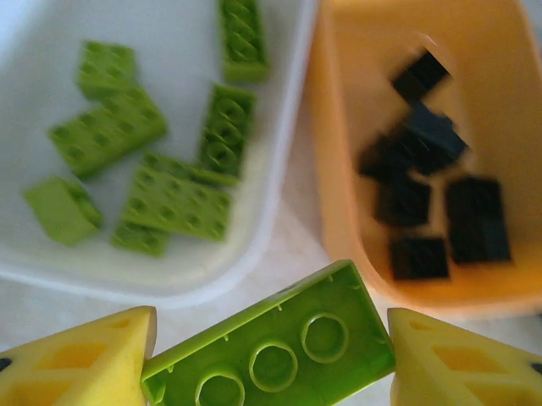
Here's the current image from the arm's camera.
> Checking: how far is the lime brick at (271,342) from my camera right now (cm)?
8.4 cm
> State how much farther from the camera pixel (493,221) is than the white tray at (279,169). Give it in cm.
5.6 cm
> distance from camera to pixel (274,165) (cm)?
16.9 cm
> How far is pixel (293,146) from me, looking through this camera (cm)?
24.8 cm
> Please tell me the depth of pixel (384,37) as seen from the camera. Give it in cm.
28.4 cm
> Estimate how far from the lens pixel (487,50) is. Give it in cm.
26.1 cm
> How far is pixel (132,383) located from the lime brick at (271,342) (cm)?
3.5 cm
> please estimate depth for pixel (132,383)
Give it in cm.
8.1 cm
